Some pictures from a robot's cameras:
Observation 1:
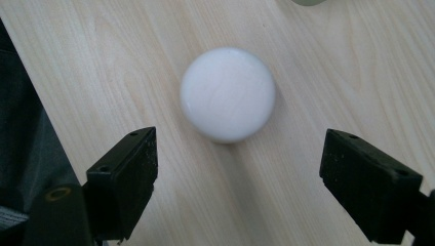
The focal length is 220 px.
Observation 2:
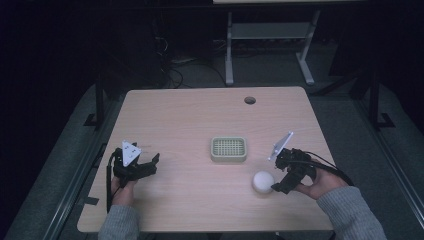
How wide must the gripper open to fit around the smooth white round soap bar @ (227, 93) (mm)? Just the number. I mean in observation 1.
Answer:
63
